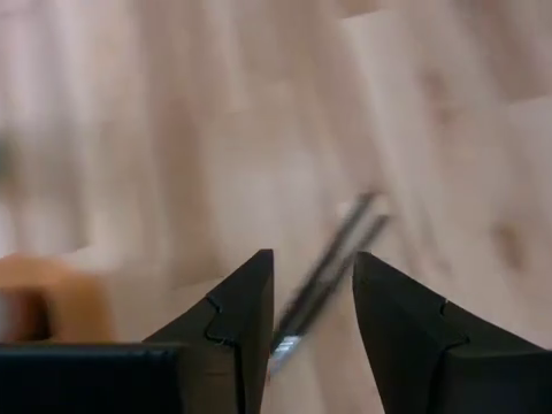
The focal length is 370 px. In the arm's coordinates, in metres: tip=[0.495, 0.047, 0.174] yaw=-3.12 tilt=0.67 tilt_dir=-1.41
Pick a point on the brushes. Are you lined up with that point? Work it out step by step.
Brushes: at (331, 270)
Spot straight below the gripper: (322, 306)
Gap right in the picture ≈ 0.008 m
Gap up in the picture ≈ 0.024 m
Picture right, in the arm's axes = (cos(yaw), sin(yaw)) = (cos(-3.12), sin(-3.12)) = (-1.000, -0.022)
Picture up, in the arm's axes = (-sin(yaw), cos(yaw)) = (0.022, -1.000)
Move = gap right · picture right + gap up · picture up = 0.008 · (-1.000, -0.022) + 0.024 · (0.022, -1.000) = (-0.007, -0.024) m
Goal = tip + move = (0.495, 0.047) + (-0.007, -0.024) = (0.488, 0.023) m
Length of the move = √((-0.007)² + (-0.024)²) = 0.025 m
Lined up (within 0.02 m)? 0.025 ≥ 0.02, so no
